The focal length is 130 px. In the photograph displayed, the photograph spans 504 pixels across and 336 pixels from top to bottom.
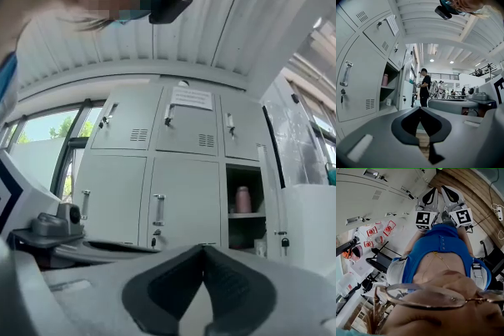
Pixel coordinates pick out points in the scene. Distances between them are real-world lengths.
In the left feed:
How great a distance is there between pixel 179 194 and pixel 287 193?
0.529 m

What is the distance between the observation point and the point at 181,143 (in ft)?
1.743

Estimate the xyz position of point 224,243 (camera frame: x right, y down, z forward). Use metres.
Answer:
(0.193, 0.273, 0.374)

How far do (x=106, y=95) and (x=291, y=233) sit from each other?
234.6cm

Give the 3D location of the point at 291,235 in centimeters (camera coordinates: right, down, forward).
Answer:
(54.7, 30.7, 34.0)

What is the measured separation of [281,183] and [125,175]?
0.745m

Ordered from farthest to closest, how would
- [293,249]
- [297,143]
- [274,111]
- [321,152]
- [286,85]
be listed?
[286,85]
[321,152]
[274,111]
[297,143]
[293,249]

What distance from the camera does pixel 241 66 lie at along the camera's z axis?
1.234 meters

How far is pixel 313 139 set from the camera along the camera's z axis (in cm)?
106.1

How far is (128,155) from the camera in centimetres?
52.4

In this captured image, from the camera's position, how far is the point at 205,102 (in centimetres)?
62.5

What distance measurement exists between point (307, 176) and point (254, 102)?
1.925 feet

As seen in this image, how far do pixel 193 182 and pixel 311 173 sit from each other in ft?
2.622

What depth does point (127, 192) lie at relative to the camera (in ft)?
1.534

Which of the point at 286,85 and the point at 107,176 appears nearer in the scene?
the point at 107,176

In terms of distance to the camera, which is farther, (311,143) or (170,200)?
(311,143)

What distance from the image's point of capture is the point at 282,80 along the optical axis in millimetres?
1616

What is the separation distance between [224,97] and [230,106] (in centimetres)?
8.6

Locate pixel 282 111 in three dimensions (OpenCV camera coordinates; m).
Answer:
(0.807, -0.462, 0.656)

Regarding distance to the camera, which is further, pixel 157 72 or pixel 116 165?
pixel 157 72

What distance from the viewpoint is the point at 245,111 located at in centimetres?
61.0

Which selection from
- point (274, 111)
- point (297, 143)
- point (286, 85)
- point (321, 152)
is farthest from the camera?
point (286, 85)

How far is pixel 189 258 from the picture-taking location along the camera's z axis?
3.07 inches
